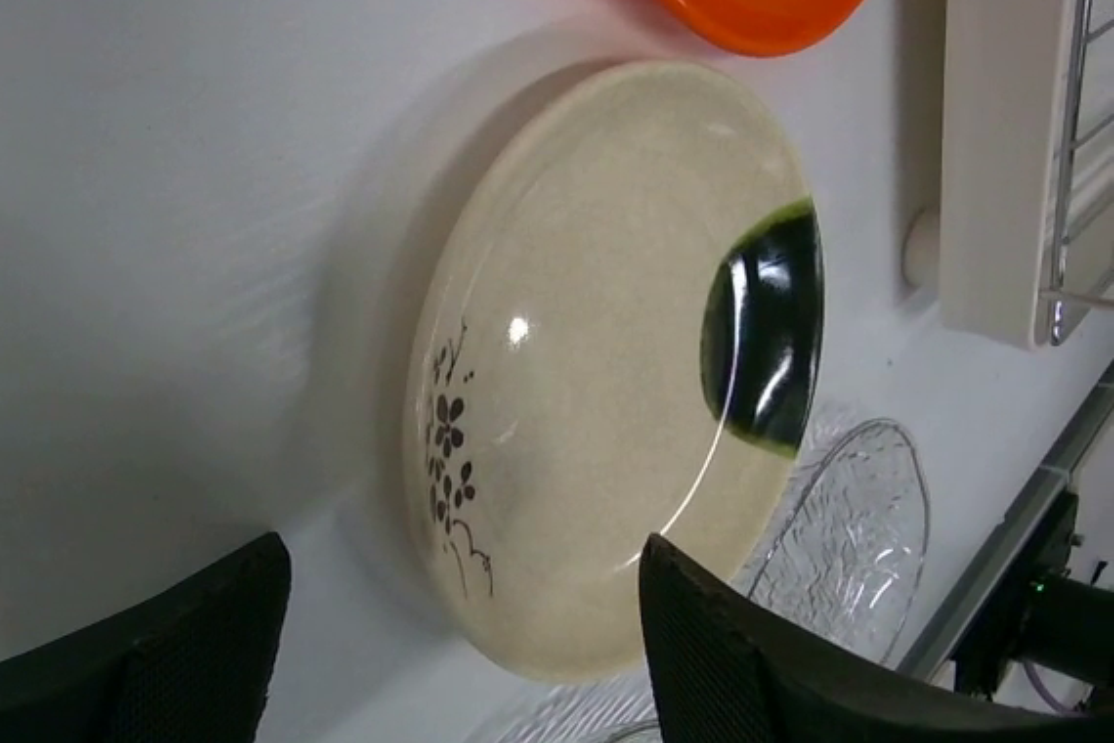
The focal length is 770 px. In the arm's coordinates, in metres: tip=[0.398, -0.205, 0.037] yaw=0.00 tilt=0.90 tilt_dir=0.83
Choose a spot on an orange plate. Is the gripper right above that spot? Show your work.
Orange plate: pixel (765, 20)
Where the gripper would land: (423, 528)
Error right in the picture ≈ 0.097 m
Error up in the picture ≈ 0.110 m
Picture right, in the arm's axes = (cos(yaw), sin(yaw)) = (cos(0.00), sin(0.00)) = (1.000, 0.000)
Picture up, in the arm's axes = (-sin(yaw), cos(yaw)) = (0.000, 1.000)
Move = error right × picture right + error up × picture up = 0.097 × (1.000, 0.000) + 0.110 × (0.000, 1.000) = (0.097, 0.110) m
Target = tip + move = (0.398, -0.205) + (0.097, 0.110) = (0.495, -0.095) m
Length of the move = √(0.097² + 0.110²) = 0.147 m
Lined up (within 0.02 m)? 0.147 ≥ 0.02, so no
